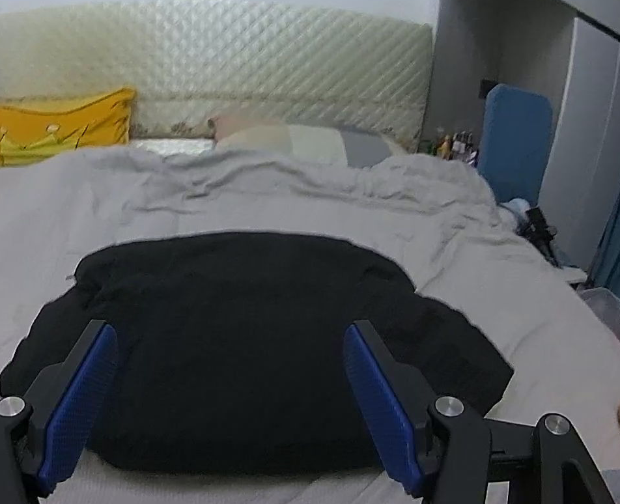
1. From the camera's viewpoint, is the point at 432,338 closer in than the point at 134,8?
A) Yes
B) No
A)
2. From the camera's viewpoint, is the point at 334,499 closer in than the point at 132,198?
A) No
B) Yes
B)
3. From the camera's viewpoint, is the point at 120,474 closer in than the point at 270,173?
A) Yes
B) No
A)
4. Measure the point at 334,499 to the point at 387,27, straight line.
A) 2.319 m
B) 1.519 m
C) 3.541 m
B)
